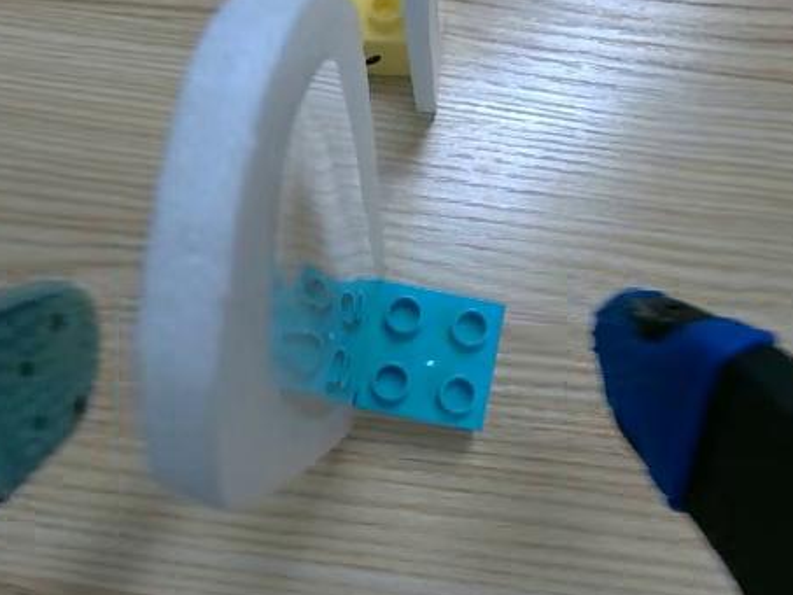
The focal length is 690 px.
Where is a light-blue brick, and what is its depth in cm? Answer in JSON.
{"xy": [417, 352], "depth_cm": 16.7}
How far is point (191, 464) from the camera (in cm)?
8.0
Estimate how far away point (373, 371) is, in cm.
16.7
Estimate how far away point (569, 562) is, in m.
0.183
